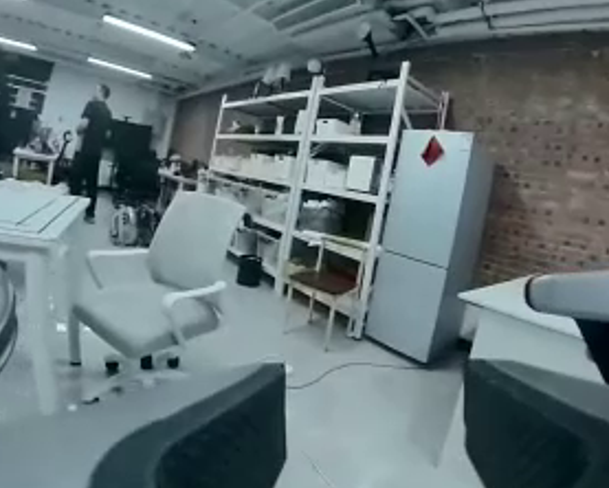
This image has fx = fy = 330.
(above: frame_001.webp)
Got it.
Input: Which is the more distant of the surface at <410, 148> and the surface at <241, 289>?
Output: surface at <241, 289>
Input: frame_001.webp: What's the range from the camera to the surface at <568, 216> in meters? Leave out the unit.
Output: 1.76
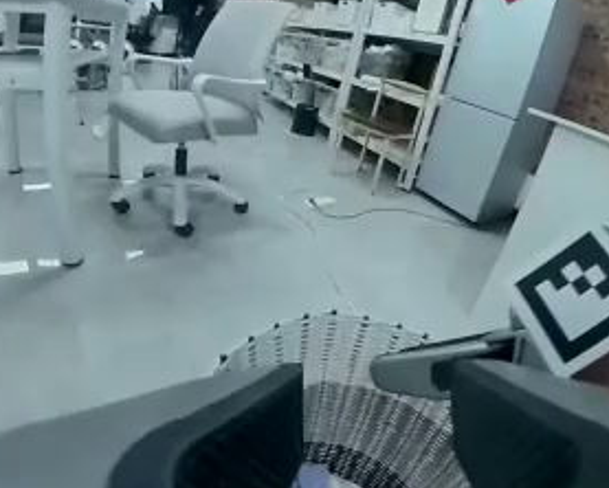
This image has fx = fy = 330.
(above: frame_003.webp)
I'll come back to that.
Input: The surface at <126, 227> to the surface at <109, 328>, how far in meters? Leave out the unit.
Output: 0.51
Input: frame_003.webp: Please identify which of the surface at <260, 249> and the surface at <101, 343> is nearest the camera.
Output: surface at <101, 343>
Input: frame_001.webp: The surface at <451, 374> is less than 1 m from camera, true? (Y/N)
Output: N
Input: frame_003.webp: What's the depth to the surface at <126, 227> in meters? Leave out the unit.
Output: 1.24
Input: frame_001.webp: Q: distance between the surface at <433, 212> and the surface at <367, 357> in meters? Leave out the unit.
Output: 1.05
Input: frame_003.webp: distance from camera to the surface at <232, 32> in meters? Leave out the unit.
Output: 1.23
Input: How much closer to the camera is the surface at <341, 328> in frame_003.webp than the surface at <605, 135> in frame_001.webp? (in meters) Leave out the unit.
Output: 1.06
